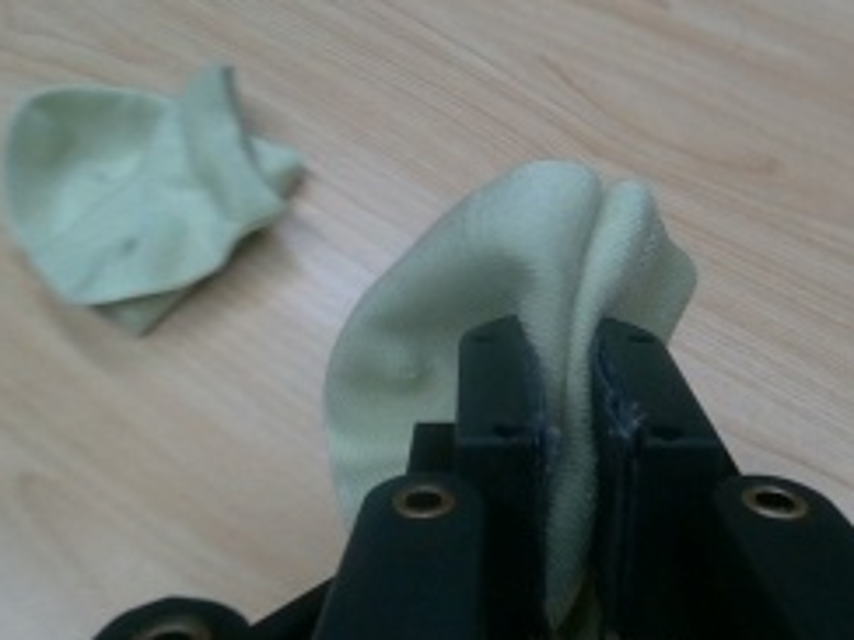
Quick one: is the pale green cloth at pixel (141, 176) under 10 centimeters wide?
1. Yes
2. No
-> 1
